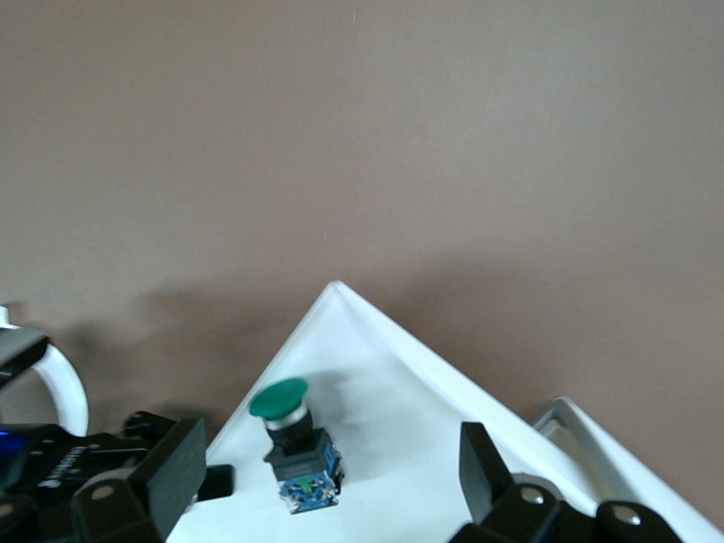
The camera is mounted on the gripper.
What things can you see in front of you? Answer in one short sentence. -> I can see a green-topped push button in a white tray or box, a plain brownish surface, part of a white curved object, and black gripper parts.
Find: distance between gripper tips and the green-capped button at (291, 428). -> 0.106 m
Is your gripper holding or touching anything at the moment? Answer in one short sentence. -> No, there is nothing held between the gripper's fingers.
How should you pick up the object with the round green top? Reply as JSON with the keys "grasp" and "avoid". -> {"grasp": "close the fingers gently on opposite sides of the dark body below the cap", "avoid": "pressing down on the green top"}
